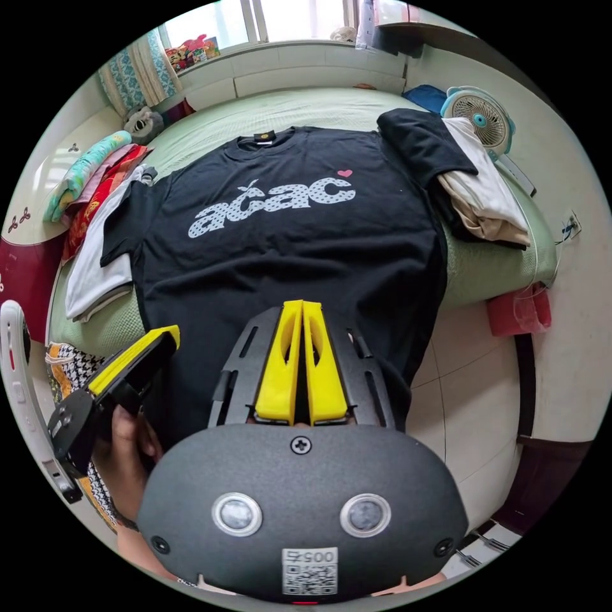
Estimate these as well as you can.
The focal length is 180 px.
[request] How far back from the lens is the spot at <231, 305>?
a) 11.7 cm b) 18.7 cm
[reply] b
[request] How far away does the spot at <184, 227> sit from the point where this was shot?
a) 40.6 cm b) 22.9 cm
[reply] b
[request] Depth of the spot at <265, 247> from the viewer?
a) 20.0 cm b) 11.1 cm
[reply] a
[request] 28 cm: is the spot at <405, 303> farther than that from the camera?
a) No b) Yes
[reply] a
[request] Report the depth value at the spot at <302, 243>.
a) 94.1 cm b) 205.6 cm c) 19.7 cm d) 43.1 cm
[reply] c
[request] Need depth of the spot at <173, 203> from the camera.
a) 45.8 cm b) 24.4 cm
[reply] b
